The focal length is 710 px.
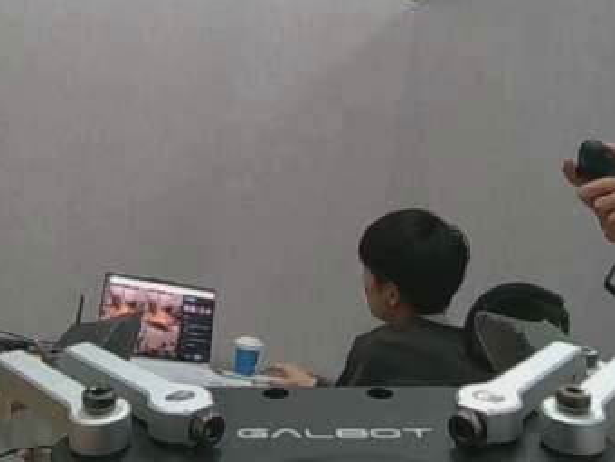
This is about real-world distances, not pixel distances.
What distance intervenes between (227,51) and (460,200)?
0.950 metres

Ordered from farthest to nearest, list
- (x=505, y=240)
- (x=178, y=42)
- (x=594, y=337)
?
(x=178, y=42) > (x=505, y=240) > (x=594, y=337)

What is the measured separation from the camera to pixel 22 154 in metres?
2.191

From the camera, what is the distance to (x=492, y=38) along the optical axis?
2121mm

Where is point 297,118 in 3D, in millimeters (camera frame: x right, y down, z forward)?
(-37, -403, 2506)

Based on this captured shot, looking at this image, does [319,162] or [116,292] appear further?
[319,162]

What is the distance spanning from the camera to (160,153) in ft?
7.674

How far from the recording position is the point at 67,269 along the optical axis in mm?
2237

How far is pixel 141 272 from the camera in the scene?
2.315 m

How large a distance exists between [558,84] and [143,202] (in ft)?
4.323

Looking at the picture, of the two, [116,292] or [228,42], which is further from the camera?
[228,42]

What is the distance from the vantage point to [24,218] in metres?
2.194

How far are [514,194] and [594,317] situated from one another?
0.440 meters

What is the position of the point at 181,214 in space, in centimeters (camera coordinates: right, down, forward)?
(-42.2, -5.7, 236.2)

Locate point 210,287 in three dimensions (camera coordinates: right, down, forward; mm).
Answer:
(-327, 185, 2394)

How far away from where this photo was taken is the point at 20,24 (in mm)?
2188

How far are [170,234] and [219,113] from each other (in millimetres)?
448

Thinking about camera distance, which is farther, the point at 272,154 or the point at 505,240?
the point at 272,154

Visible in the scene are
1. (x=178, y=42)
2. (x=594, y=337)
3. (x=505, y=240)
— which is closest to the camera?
(x=594, y=337)

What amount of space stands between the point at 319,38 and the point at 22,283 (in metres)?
1.318

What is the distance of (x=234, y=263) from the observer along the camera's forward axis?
242.3 cm

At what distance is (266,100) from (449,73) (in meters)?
0.632

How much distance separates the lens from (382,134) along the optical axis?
2.619 metres
